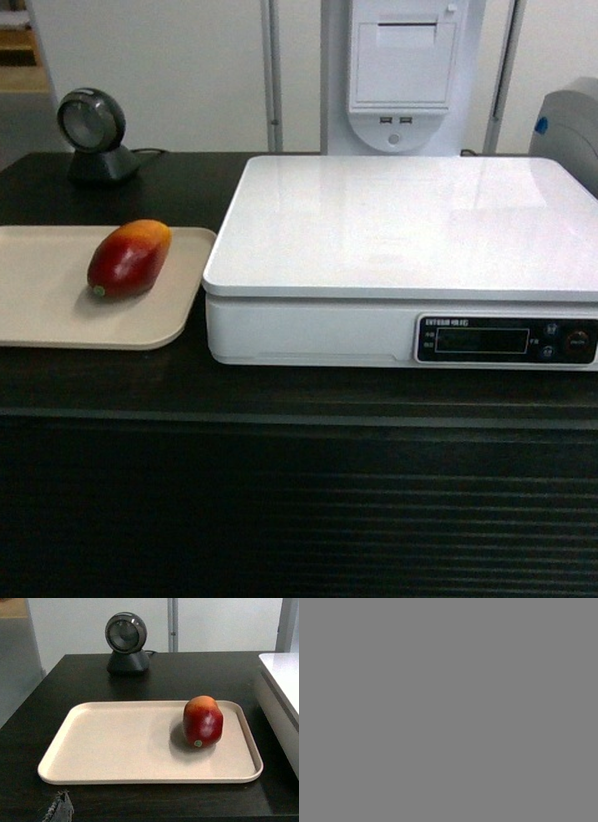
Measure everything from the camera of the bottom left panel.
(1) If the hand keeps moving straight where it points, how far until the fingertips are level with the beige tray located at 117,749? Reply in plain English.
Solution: Looks like 34.0 cm.
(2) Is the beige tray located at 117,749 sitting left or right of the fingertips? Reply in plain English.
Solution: Left, no doubt.
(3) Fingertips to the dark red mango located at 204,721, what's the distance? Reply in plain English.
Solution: The fingertips are 36.8 cm from the dark red mango located at 204,721.
